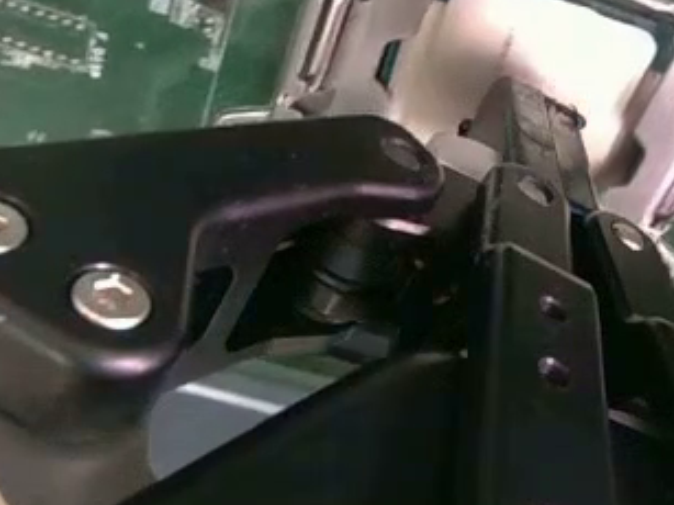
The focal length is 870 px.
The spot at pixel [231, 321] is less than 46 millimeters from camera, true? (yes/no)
No

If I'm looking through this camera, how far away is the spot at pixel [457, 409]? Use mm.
Its depth is about 81 millimeters.

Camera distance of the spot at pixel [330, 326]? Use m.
0.109 meters from the camera.

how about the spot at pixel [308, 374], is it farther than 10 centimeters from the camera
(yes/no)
Yes

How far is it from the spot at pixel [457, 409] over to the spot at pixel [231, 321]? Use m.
That's roughly 0.032 meters.

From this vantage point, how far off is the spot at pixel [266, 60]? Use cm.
I'd say 16.8 centimeters.

